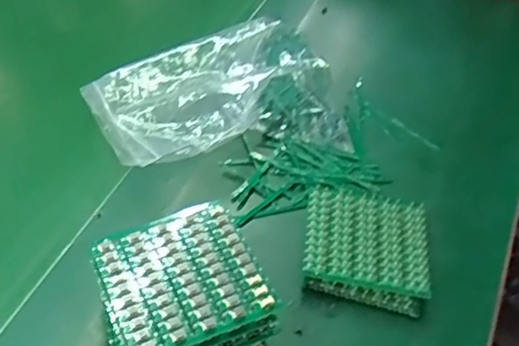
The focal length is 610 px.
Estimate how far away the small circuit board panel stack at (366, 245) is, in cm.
45.0
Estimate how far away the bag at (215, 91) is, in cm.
53.2
